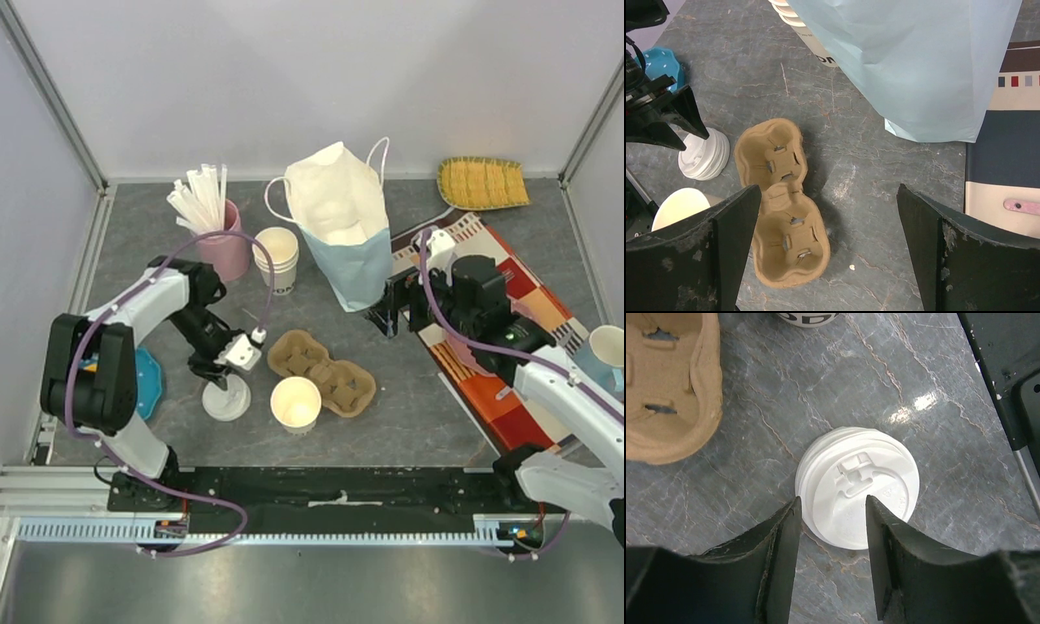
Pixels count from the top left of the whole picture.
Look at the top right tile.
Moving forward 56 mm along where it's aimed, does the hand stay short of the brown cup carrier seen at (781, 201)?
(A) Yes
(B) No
A

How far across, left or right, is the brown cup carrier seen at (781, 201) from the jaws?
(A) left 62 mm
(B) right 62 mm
A

